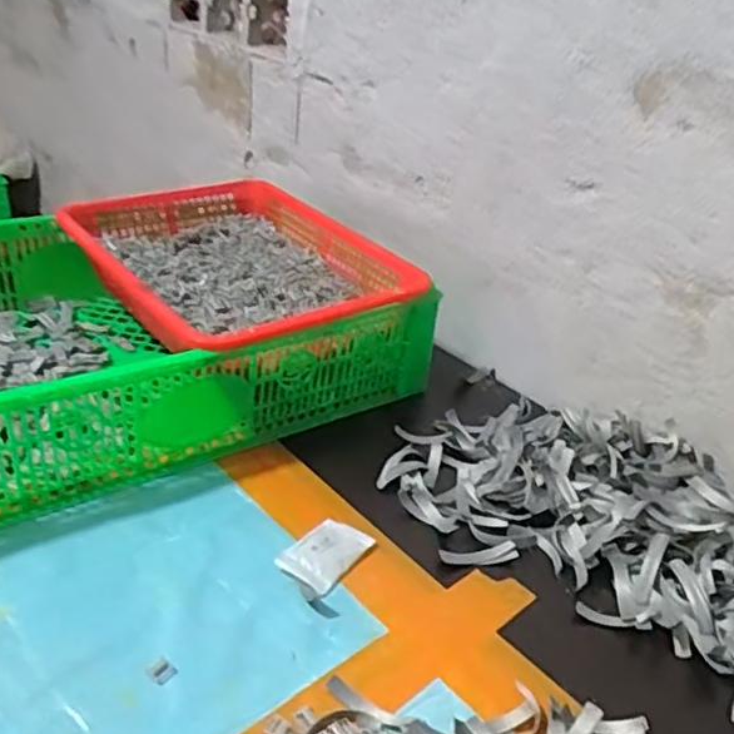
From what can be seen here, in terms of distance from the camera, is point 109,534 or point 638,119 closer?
point 109,534

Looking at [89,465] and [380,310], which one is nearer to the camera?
[89,465]

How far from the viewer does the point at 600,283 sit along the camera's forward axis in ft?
2.094

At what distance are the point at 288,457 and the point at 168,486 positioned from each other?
0.318ft

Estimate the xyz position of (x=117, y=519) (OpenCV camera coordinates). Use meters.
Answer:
(-0.171, 0.104, 0.501)

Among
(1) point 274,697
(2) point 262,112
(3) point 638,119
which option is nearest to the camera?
(1) point 274,697

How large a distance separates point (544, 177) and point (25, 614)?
1.684 feet

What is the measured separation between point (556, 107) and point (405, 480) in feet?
1.075

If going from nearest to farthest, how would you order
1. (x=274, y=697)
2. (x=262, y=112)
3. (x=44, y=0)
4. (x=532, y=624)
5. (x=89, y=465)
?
(x=274, y=697)
(x=532, y=624)
(x=89, y=465)
(x=262, y=112)
(x=44, y=0)

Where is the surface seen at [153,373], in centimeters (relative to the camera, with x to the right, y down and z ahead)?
(-14.4, 0.5, 50.2)

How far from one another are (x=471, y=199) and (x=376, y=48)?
0.593ft

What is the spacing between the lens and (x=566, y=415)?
2.137 feet

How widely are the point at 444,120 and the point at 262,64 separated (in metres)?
0.292

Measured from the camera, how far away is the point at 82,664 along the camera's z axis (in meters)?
0.395

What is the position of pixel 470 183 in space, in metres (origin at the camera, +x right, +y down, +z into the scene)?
(0.096, -0.169, 0.706)

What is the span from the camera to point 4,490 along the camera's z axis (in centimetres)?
48.5

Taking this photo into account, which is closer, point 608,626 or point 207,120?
point 608,626

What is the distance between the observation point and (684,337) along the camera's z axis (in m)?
0.591

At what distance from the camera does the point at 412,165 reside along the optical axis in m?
0.748

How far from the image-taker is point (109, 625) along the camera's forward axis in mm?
419

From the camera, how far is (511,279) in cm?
70.1

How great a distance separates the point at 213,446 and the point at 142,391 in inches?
3.36

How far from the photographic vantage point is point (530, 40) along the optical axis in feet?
2.041
